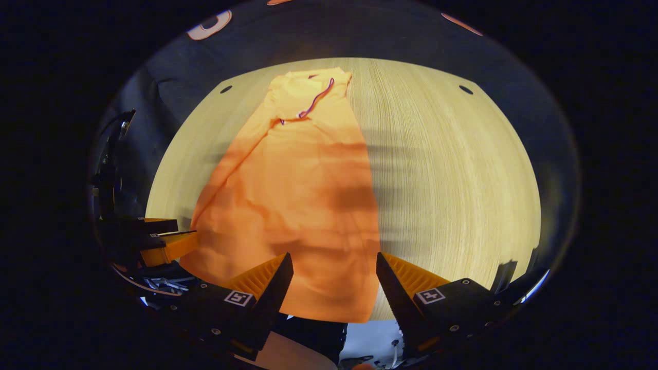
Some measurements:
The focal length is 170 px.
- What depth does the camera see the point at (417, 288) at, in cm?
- Around 7.8 cm.
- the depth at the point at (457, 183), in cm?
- Somewhere near 22.1 cm.
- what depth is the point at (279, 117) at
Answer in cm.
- Its depth is about 31.2 cm.
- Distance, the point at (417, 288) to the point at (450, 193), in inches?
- roughly 8.1 in
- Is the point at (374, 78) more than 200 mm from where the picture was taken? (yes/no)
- Yes.
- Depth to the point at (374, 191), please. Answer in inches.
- 9.4 in.
